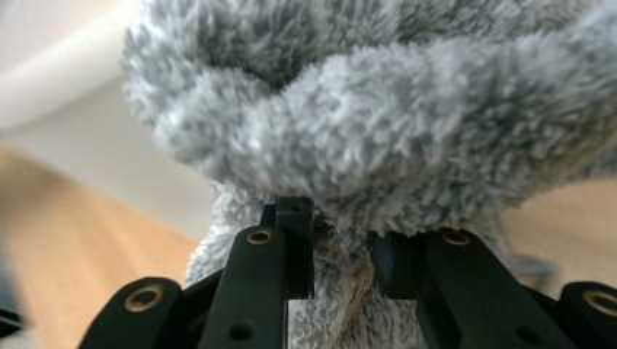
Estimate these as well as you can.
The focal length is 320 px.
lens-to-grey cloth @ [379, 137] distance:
0.056 metres.
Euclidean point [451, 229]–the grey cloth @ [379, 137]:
0.033 metres.
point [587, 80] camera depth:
0.053 metres.
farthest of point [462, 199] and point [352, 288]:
Point [352, 288].
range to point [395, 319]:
0.094 metres.
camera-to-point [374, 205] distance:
0.069 metres.
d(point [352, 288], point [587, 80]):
0.068 metres.
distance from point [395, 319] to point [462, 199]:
0.048 metres.
